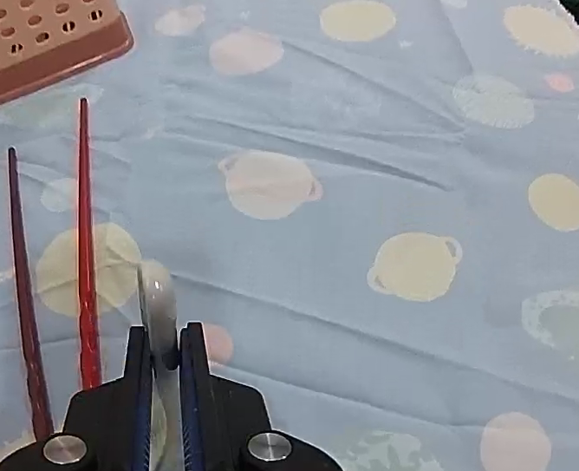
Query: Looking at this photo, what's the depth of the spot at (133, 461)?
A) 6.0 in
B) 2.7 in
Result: B) 2.7 in
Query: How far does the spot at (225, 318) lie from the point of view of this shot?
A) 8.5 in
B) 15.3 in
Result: A) 8.5 in
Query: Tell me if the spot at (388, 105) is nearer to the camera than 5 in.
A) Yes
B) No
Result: B) No
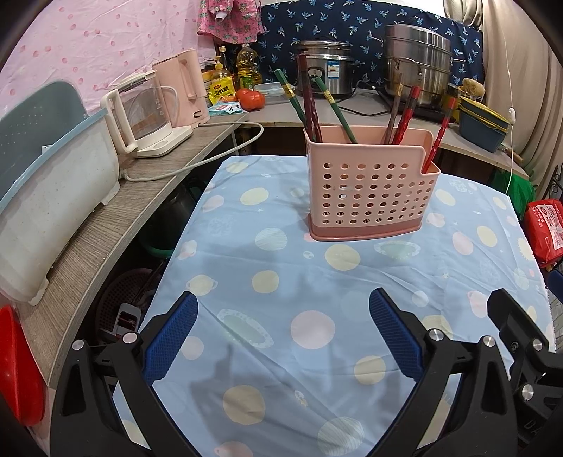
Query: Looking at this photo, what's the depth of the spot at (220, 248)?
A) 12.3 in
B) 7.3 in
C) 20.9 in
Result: A) 12.3 in
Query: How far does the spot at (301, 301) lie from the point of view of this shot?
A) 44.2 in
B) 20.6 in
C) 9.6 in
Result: C) 9.6 in
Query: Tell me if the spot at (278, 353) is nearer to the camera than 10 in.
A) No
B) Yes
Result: B) Yes
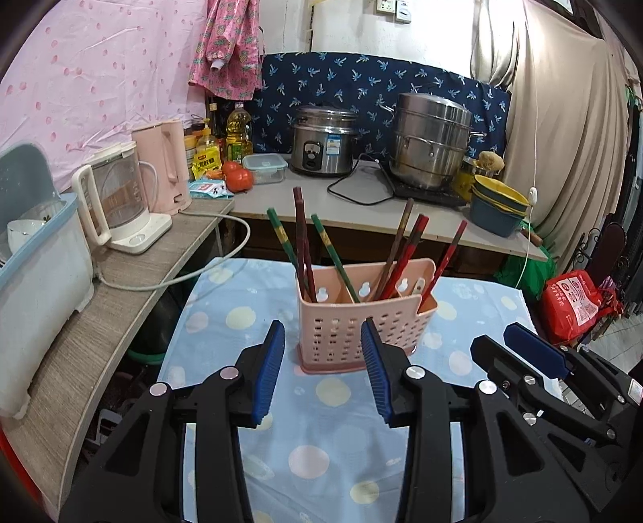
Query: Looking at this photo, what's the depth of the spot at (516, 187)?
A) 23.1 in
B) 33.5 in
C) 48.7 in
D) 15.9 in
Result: B) 33.5 in
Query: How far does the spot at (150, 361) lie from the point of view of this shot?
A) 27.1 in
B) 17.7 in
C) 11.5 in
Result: B) 17.7 in
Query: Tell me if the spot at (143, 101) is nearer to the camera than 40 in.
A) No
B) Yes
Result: B) Yes
